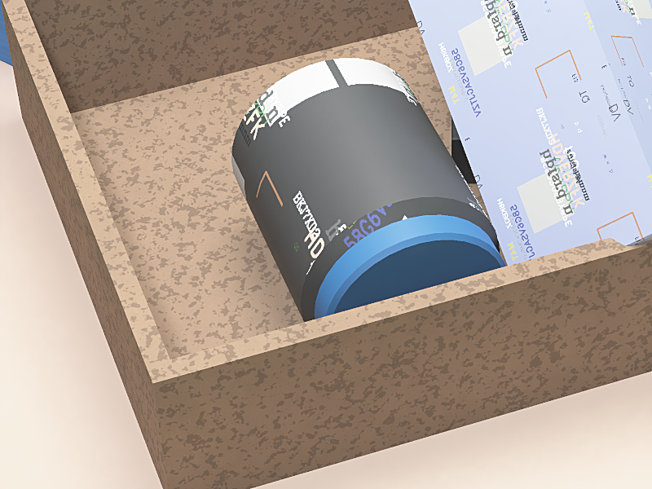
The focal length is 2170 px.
Q1. is the camera less than 60 centimeters away from the jar at (357, 189)
A1. No

Q2. distance from camera to pixel (322, 50)?
A2. ~106.2 centimeters

Q3. Kindly provide the distance between pixel (107, 123) and pixel (365, 397).
A3. ~24.3 centimeters

